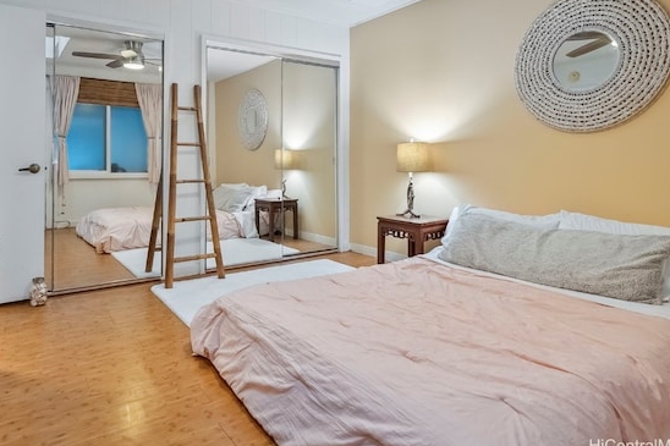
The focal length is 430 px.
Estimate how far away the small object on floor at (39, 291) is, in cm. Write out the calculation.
Endpoints: (39, 276), (39, 306)
Physical size ~ 21.0 cm
Apparent size = 306 - 276 = 30 px
Distance = focal length * physical size / apparent size = 430 * 21.0 / 30 = 301.0 cm
